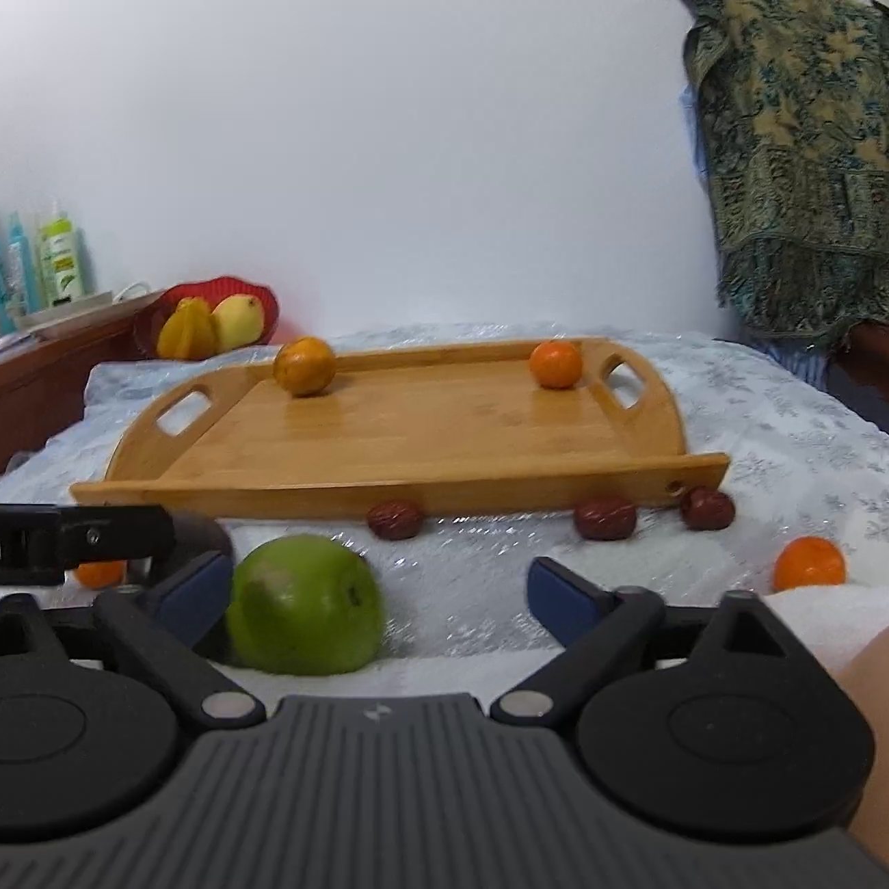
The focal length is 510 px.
Q: If your gaze crosses the photo side to side and lands on the green apple earlier than the small bright orange tangerine at pixel [555, 364], which edge is it heading toward, left or right?
A: Right
Q: If a level laser beam moves downward across the image from its top, which of the green apple or the small bright orange tangerine at pixel [555, 364] does it cross first?
A: The small bright orange tangerine
Q: Which side of the mottled yellow-orange round fruit at pixel [304, 366], left or right in the camera view, faces away from the small bright orange tangerine at pixel [555, 364]?
A: Left
Q: If a depth image from this camera shows near things brighter, would the green apple appear darker than the small bright orange tangerine at pixel [555, 364]?
A: No
